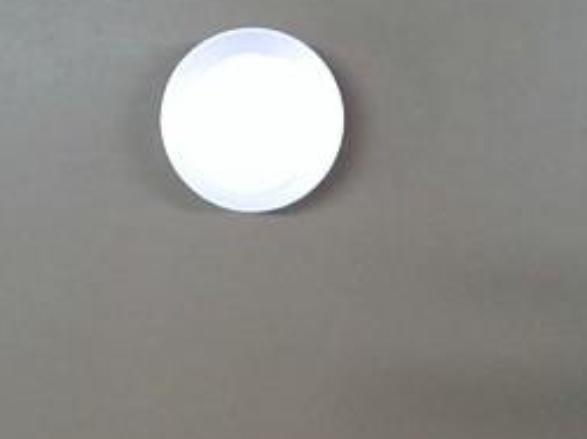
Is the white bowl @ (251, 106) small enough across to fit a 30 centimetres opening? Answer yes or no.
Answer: Yes
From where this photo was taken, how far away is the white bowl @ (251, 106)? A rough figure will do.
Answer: 63 centimetres
